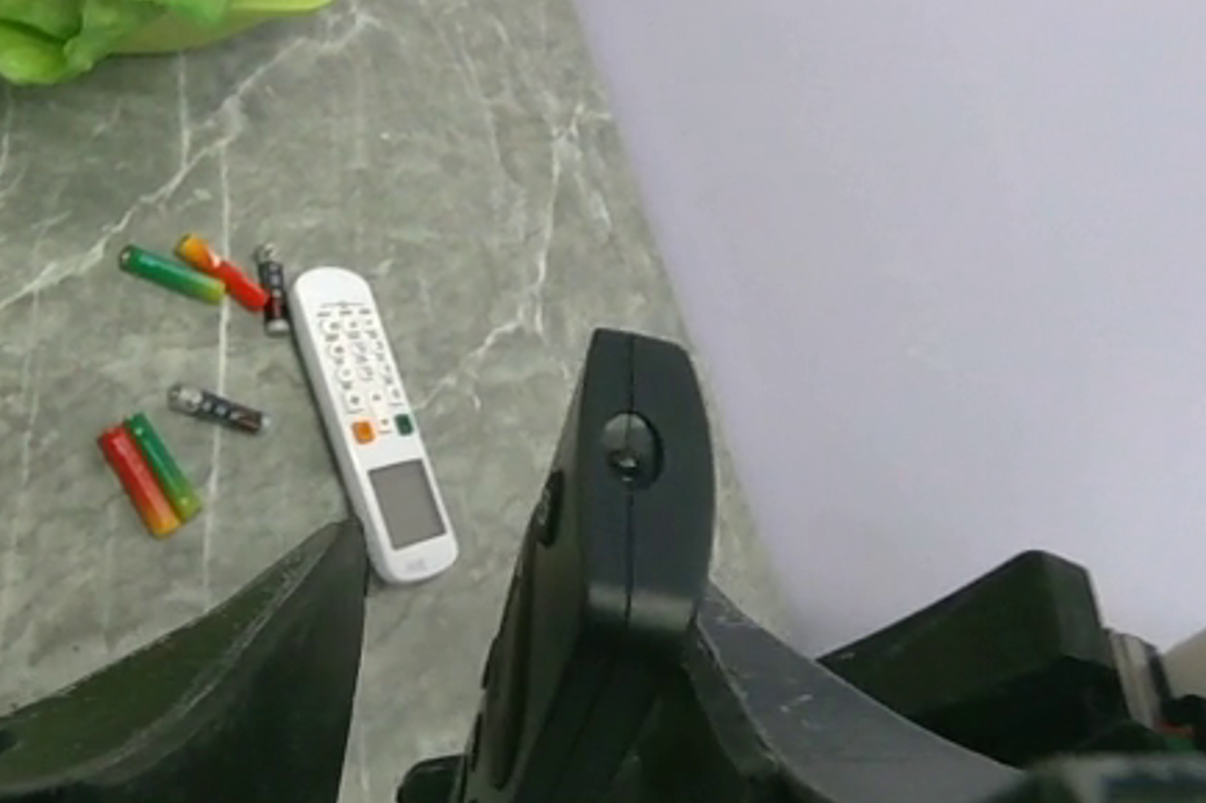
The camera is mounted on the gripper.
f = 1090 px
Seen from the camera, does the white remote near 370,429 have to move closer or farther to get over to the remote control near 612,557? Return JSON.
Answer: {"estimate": "closer"}
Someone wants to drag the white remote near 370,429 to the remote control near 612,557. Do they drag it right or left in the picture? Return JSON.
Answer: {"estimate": "right"}
